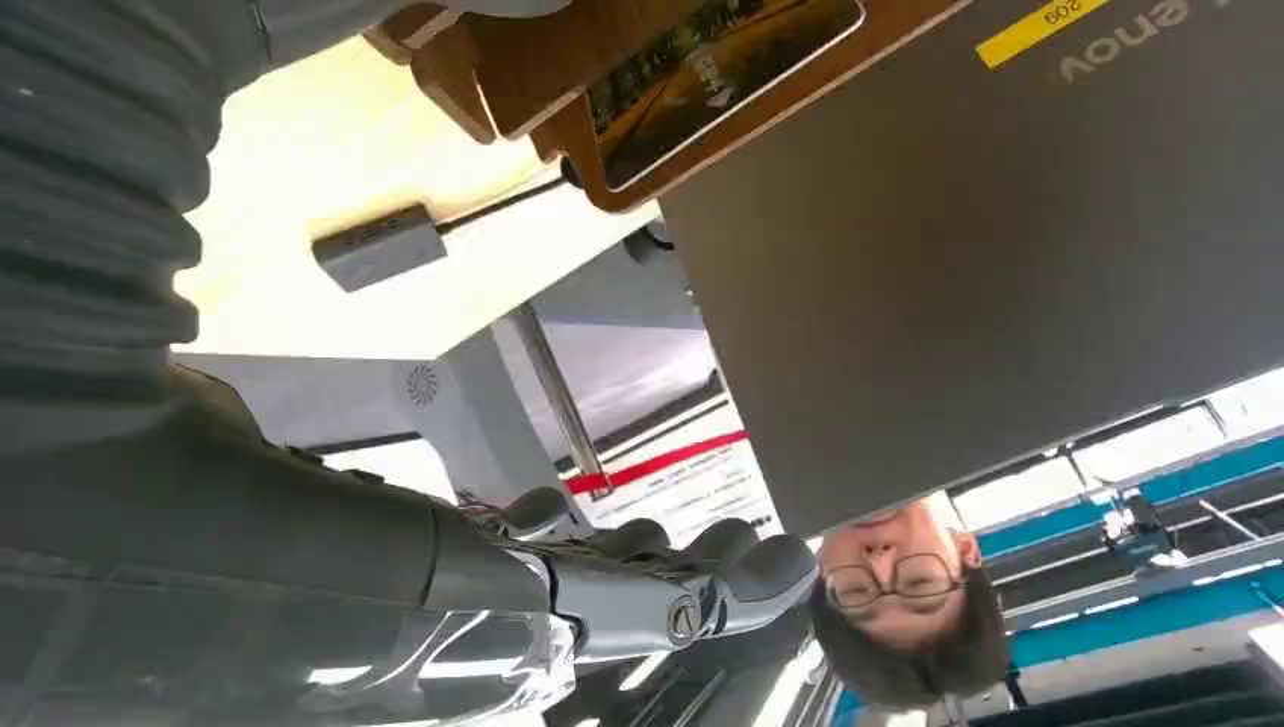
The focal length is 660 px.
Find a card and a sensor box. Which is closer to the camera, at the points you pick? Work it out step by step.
Card: pixel (712, 68), depth: about 13.4 cm
Sensor box: pixel (377, 247), depth: about 39.1 cm
Compare the depths: 13.4 < 39.1
Closer to the camera: card
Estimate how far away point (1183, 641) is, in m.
2.956
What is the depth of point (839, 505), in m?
0.253
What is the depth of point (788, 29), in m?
0.129
